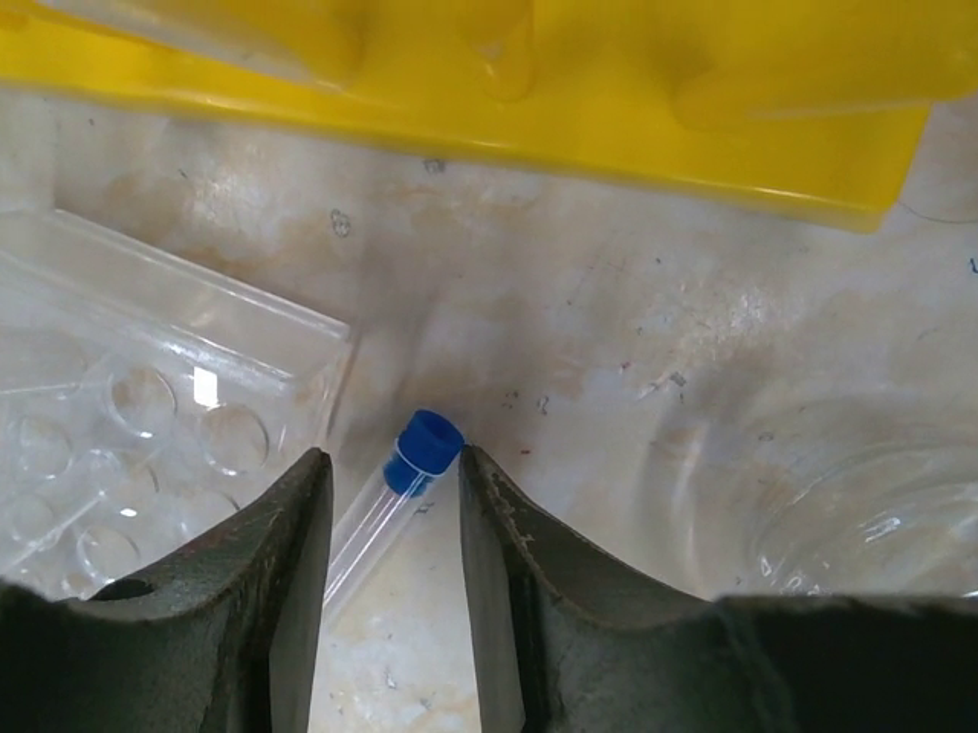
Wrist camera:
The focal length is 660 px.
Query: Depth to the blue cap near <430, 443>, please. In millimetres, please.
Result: Somewhere near 141mm.
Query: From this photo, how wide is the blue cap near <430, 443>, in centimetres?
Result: About 1.2cm, judging by the image.
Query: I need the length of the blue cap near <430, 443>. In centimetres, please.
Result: 2.0cm or so.
